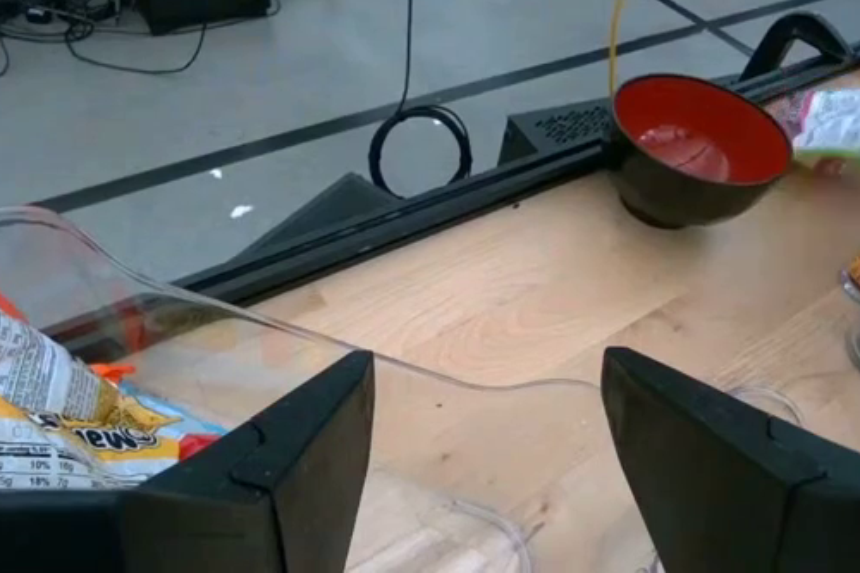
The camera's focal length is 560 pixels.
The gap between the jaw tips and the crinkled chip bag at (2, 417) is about 136 millimetres.
